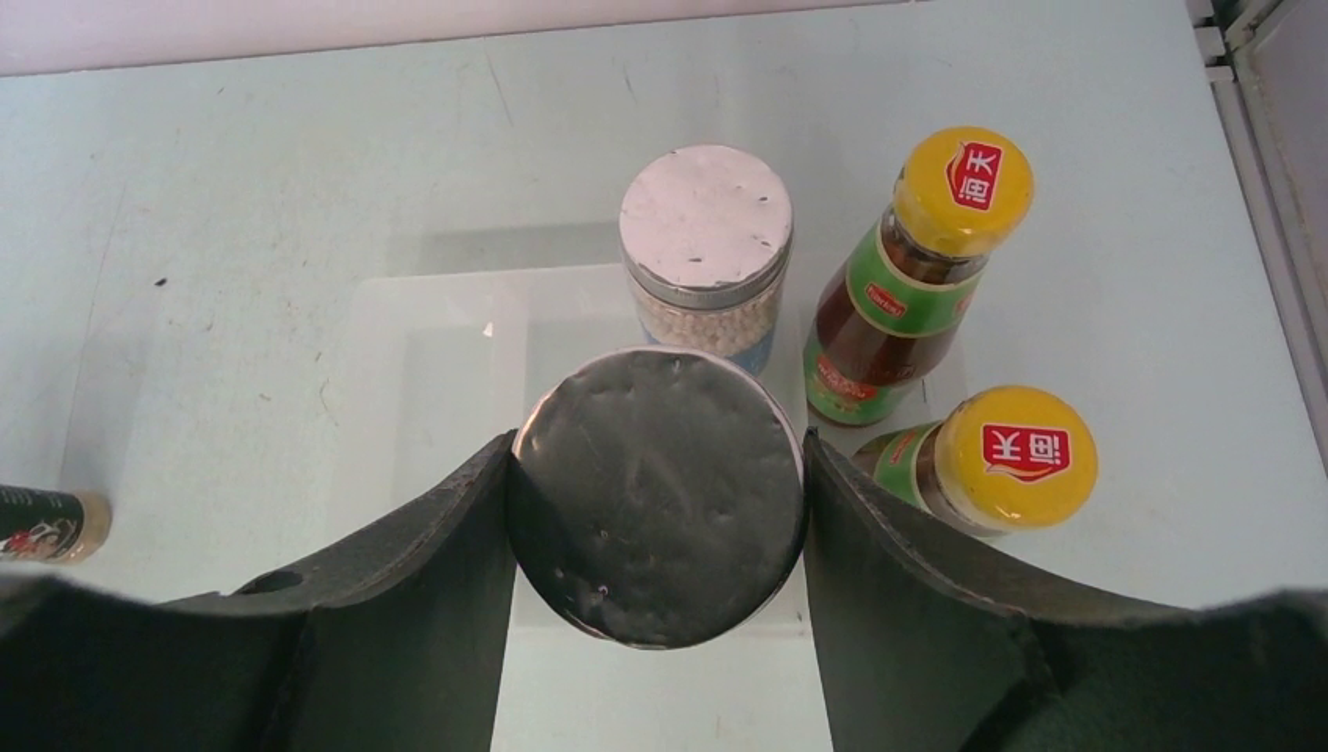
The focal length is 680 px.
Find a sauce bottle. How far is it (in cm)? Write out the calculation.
Pixel: (896, 296)
Opposite edges: (860, 243), (965, 310)
Apparent span = √((965 - 860)² + (310 - 243)²) = 125 px
Actual span ≈ 3.9 cm
Depth = focal length × actual span / apparent span = 680 × 3.9 / 125 = 21.2 cm
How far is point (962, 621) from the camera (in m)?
0.068
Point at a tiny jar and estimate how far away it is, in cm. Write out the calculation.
Pixel: (707, 207)
Opposite edges: (620, 237), (785, 268)
Apparent span = √((785 - 620)² + (268 - 237)²) = 168 px
Actual span ≈ 5.4 cm
Depth = focal length × actual span / apparent span = 680 × 5.4 / 168 = 21.9 cm
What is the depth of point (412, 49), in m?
0.449
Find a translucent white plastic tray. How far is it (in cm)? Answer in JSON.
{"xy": [467, 340], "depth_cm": 37.9}
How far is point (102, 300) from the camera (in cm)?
41.2
